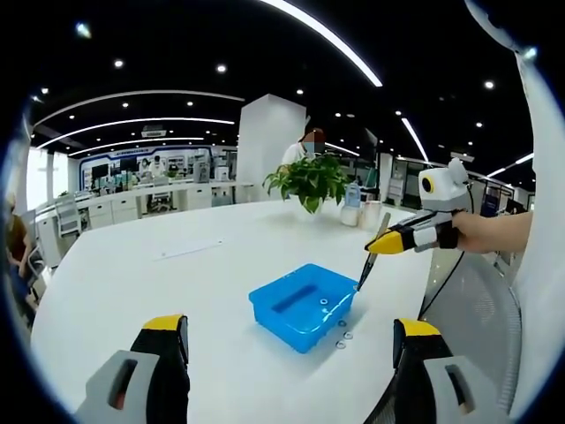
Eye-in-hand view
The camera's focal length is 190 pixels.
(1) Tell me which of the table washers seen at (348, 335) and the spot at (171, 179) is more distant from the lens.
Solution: spot at (171, 179)
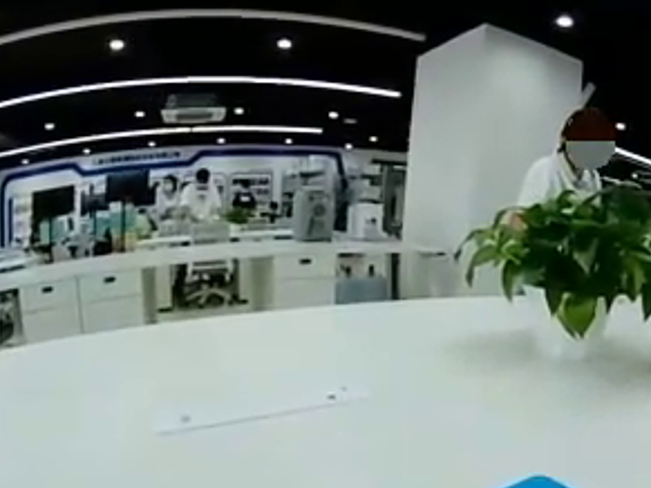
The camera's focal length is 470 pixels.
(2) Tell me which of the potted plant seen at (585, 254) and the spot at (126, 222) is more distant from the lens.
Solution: spot at (126, 222)
